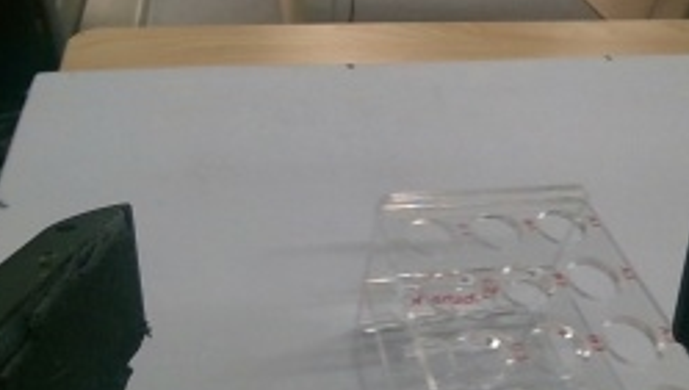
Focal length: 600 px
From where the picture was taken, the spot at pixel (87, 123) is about 34.3 centimetres away.
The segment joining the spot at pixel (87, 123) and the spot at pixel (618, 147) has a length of 31.6 centimetres.
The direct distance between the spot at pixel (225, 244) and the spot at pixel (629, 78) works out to 32.2 centimetres.
